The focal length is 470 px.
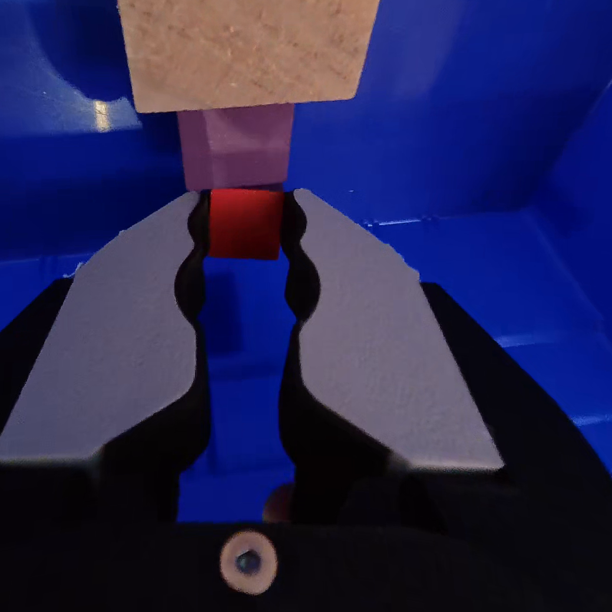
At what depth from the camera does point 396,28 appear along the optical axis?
0.11 meters

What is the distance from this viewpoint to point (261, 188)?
0.12 metres

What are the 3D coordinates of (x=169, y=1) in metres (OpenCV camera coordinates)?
(-0.019, -0.042, 0.058)

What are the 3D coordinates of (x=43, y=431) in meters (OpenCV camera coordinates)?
(-0.037, 0.017, 0.065)

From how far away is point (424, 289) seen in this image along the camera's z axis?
0.315ft

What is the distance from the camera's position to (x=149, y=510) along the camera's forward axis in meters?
0.06

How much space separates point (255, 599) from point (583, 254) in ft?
0.53

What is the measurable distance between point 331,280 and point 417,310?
0.02m

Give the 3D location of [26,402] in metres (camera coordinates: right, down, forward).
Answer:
(-0.041, 0.014, 0.067)

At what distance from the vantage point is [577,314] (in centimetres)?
17.4

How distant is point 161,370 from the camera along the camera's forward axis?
74 mm

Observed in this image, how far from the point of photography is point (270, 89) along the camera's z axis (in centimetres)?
7.5

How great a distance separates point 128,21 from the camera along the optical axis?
0.192ft

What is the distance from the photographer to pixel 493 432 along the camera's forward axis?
7.4 cm
